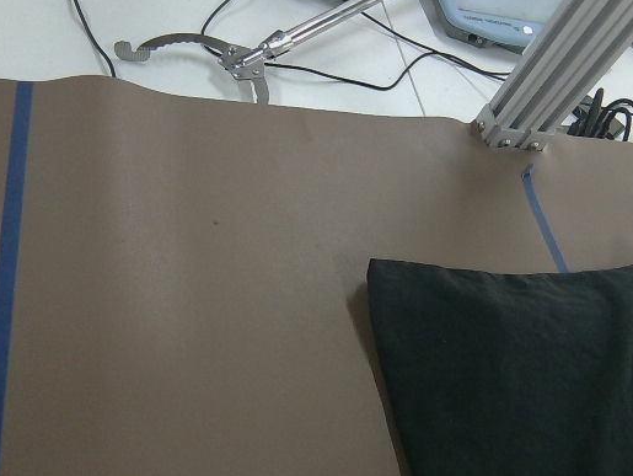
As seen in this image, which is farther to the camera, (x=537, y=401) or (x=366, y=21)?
(x=366, y=21)

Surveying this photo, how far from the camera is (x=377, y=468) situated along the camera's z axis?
0.324 m

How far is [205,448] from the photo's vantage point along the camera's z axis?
30.3 centimetres

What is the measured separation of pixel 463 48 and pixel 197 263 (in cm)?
58.4

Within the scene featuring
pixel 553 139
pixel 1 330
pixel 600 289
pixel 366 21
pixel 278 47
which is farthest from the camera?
pixel 366 21

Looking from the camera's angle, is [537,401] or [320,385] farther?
[537,401]

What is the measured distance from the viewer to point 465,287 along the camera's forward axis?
0.412 meters

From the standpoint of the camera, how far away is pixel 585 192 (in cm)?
52.5

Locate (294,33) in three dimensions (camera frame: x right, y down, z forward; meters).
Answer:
(-0.024, -0.227, 0.645)

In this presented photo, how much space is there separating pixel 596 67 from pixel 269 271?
30.7 cm

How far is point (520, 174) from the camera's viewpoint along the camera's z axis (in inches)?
20.04

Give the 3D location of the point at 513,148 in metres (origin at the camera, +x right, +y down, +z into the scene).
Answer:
(0.180, -0.082, 0.518)

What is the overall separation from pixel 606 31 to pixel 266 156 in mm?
268

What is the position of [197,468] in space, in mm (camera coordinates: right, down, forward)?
(-62, 120, 297)

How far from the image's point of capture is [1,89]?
0.396 metres

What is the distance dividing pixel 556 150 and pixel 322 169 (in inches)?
9.88

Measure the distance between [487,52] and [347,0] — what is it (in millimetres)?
213

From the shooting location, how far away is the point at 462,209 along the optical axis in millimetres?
464

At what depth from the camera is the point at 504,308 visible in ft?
1.356

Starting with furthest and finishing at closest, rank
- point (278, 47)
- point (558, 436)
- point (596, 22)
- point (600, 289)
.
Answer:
point (278, 47), point (600, 289), point (596, 22), point (558, 436)

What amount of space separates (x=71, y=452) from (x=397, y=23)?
2.214 ft

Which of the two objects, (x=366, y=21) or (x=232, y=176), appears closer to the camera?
(x=232, y=176)

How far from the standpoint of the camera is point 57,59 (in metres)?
0.567
